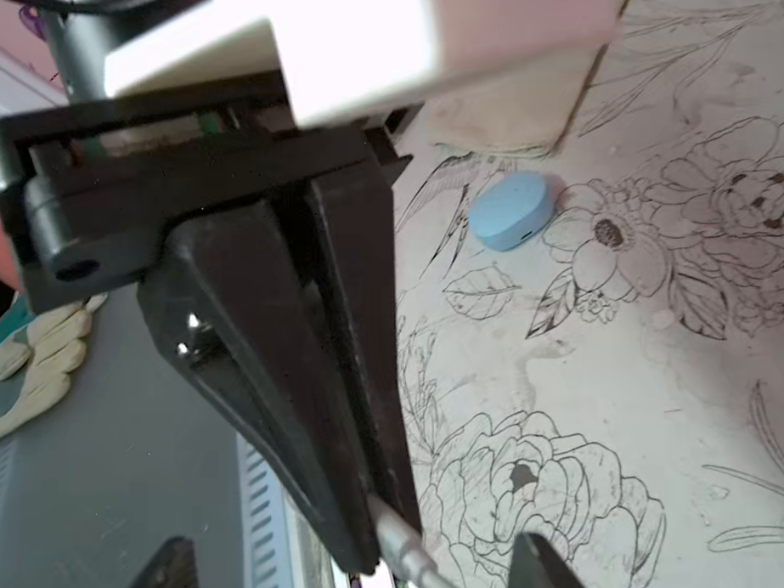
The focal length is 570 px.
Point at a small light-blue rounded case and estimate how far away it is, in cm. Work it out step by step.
Position in the image: (512, 209)
Endpoints: (474, 235), (557, 178)
Span in the image = sqrt((557 - 474)^2 + (235 - 178)^2) = 101 px
Real span ≈ 6.6 cm
Distance from the camera = focal length * real span / span in the image = 570 * 6.6 / 101 = 37.2 cm
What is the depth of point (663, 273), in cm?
33.6
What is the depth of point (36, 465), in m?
0.63
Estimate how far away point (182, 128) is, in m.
0.12
